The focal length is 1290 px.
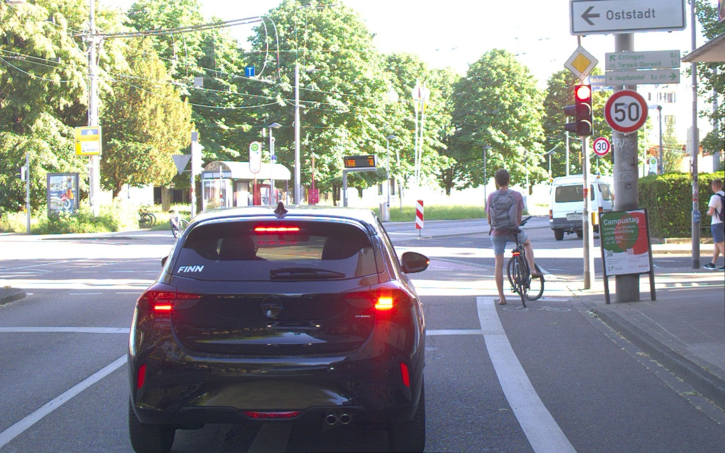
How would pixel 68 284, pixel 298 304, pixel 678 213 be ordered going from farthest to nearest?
pixel 678 213 > pixel 68 284 > pixel 298 304

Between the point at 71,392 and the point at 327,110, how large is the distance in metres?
66.9

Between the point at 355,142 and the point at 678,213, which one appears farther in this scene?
the point at 355,142

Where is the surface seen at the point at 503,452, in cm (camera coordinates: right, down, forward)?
(86, 138, 778)

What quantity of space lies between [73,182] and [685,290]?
4048cm

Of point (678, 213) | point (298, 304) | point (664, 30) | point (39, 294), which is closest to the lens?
point (298, 304)

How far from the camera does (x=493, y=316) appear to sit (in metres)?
16.3

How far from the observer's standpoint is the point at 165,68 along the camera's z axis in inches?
2473

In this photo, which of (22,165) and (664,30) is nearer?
(664,30)

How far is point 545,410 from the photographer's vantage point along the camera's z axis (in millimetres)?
9190

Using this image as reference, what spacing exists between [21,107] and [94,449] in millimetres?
54642

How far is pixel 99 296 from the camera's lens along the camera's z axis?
1917cm

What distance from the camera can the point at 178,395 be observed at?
23.0 feet

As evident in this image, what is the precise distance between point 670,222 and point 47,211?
34716 millimetres

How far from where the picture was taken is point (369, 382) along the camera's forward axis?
6899 millimetres

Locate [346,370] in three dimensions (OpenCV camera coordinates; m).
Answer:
(-0.07, 0.79, 6.88)

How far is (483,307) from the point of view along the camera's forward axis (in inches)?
688

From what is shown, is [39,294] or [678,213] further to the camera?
[678,213]

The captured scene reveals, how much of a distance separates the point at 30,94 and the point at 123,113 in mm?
5436

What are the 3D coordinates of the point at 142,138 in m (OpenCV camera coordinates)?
(-10.66, -4.07, 63.39)

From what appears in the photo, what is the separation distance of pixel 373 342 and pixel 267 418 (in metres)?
0.70

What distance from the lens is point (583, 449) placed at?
7.89m

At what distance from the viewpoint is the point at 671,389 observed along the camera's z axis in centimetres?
1029
